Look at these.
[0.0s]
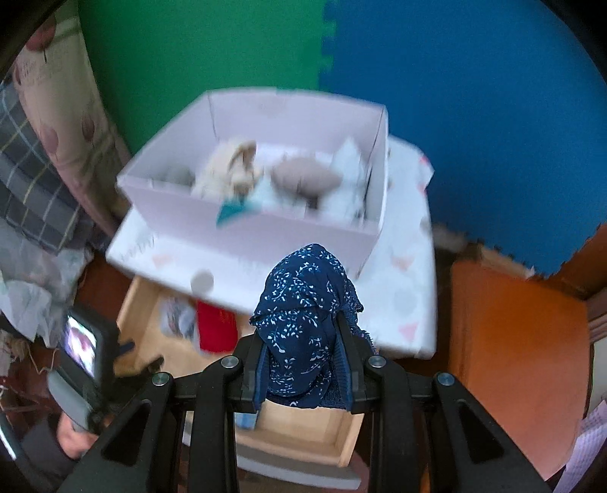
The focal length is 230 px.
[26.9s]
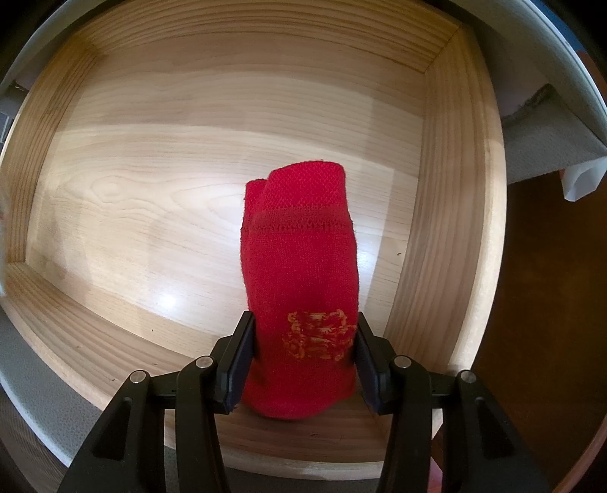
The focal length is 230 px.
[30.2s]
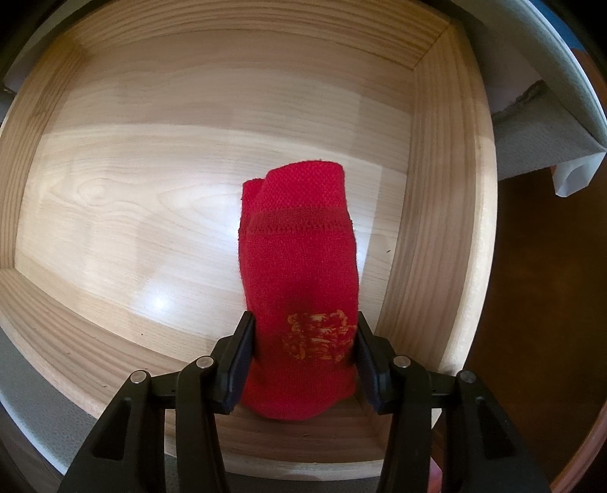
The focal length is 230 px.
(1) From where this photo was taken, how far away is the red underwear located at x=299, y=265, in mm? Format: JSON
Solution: {"estimate_mm": 84}
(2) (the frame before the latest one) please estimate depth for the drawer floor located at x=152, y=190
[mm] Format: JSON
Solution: {"estimate_mm": 128}
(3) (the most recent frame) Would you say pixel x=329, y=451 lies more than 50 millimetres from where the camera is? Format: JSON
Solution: {"estimate": true}
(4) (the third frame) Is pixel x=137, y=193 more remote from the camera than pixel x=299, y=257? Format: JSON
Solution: {"estimate": true}
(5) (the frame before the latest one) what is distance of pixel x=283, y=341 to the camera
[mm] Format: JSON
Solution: {"estimate_mm": 91}
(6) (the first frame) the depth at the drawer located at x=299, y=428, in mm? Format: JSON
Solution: {"estimate_mm": 305}
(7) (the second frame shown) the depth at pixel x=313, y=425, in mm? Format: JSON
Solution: {"estimate_mm": 104}
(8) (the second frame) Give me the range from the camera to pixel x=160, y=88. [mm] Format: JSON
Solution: {"estimate_mm": 117}
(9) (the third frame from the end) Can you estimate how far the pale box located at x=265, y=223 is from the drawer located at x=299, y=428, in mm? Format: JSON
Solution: {"estimate_mm": 324}
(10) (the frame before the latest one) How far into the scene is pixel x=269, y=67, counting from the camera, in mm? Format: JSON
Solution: {"estimate_mm": 123}
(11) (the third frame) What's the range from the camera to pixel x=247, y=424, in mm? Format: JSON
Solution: {"estimate_mm": 98}
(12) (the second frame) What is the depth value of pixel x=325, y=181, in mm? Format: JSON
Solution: {"estimate_mm": 84}
